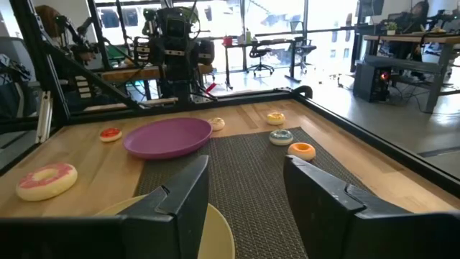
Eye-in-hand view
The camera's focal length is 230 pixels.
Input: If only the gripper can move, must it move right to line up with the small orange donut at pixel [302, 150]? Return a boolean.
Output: true
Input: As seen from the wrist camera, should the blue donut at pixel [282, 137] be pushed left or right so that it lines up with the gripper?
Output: left
